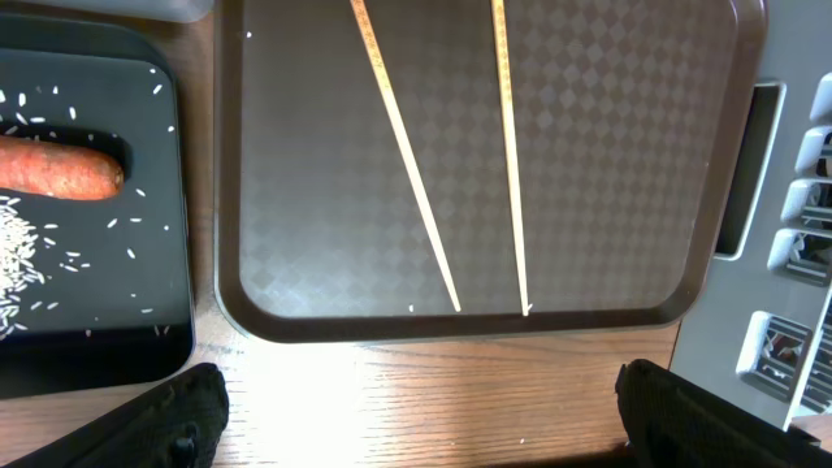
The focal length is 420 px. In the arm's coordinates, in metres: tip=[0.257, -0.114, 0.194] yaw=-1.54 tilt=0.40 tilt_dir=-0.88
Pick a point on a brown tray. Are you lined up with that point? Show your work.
Brown tray: at (633, 70)
Where the gripper would land: (322, 224)
Offset right in the image ~ 0.239 m
Offset up in the image ~ 0.110 m
Image right, in the arm's axes = (cos(yaw), sin(yaw)) = (cos(-1.54), sin(-1.54)) = (0.031, -1.000)
Image up, in the arm's axes = (-sin(yaw), cos(yaw)) = (1.000, 0.031)
Move = offset right * image right + offset up * image up = 0.239 * (0.031, -1.000) + 0.110 * (1.000, 0.031) = (0.117, -0.236) m
Goal = tip + move = (0.257, -0.114) + (0.117, -0.236) = (0.374, -0.350) m
Distance to move = sqrt(0.117**2 + (-0.236)**2) = 0.263 m
Lined up (within 0.02 m)? 0.263 >= 0.02, so no
